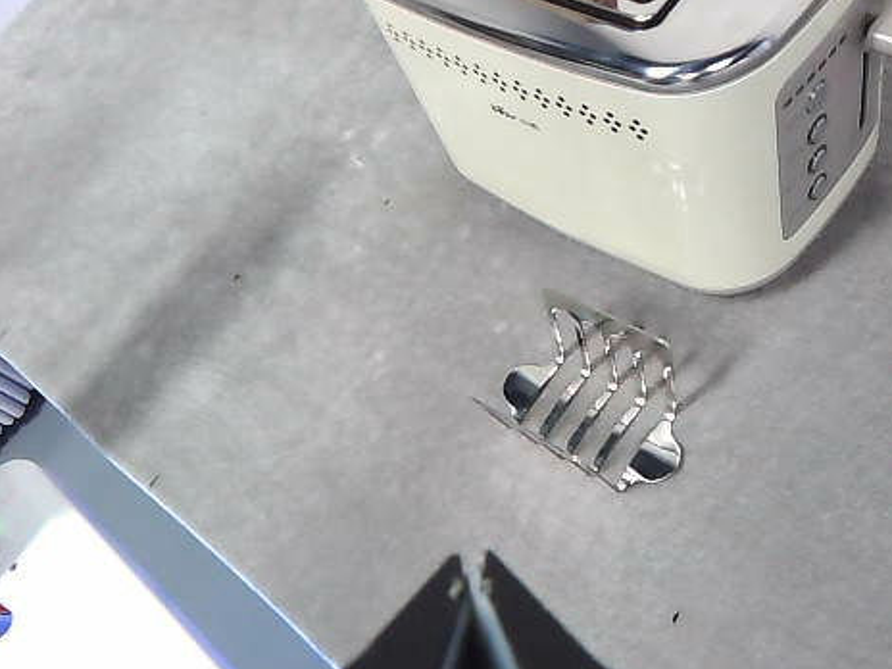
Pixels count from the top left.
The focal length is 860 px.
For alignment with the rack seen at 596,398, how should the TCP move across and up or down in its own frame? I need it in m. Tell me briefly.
The gripper should go 0.07 m right and 0.10 m down.

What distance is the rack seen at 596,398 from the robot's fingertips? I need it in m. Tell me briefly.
Around 0.37 m, I'd say.

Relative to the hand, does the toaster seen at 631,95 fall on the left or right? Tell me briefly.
Looks like right.

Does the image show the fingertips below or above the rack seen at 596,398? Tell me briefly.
In the image, the fingertips are below the rack seen at 596,398.

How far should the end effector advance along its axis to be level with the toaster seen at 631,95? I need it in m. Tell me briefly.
It's 0.27 m.

